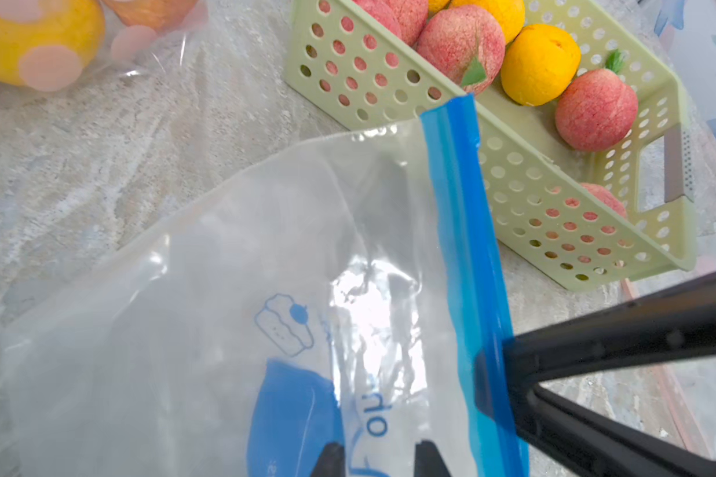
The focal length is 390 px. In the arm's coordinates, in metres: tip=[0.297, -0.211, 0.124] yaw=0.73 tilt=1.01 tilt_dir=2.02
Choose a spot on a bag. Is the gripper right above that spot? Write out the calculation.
Bag: pixel (167, 445)
Going straight down, the gripper lands at: (288, 455)
Gap right in the picture ~ -0.052 m
Gap up in the picture ~ 0.003 m
Picture right, in the arm's axes = (cos(yaw), sin(yaw)) = (cos(0.73), sin(0.73)) = (0.745, 0.667)
Picture up, in the arm's axes = (-sin(yaw), cos(yaw)) = (-0.667, 0.745)
Move = gap right * picture right + gap up * picture up = -0.052 * (0.745, 0.667) + 0.003 * (-0.667, 0.745) = (-0.041, -0.032) m
Target = tip + move = (0.297, -0.211) + (-0.041, -0.032) = (0.256, -0.243) m
Distance to move = sqrt((-0.041)**2 + (-0.032)**2) = 0.052 m
Lined up (within 0.02 m)? 0.052 >= 0.02, so no
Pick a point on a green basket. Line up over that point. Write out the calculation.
Green basket: pixel (357, 72)
Going straight down, the gripper lands at: (288, 455)
Gap right in the picture ~ 0.009 m
Gap up in the picture ~ 0.190 m
Picture right, in the arm's axes = (cos(yaw), sin(yaw)) = (cos(0.73), sin(0.73)) = (0.745, 0.667)
Picture up, in the arm's axes = (-sin(yaw), cos(yaw)) = (-0.667, 0.745)
Move = gap right * picture right + gap up * picture up = 0.009 * (0.745, 0.667) + 0.190 * (-0.667, 0.745) = (-0.120, 0.148) m
Target = tip + move = (0.297, -0.211) + (-0.120, 0.148) = (0.177, -0.063) m
Distance to move = sqrt((-0.120)**2 + 0.148**2) = 0.191 m
Lined up to begin with (within 0.02 m)? 0.191 >= 0.02, so no
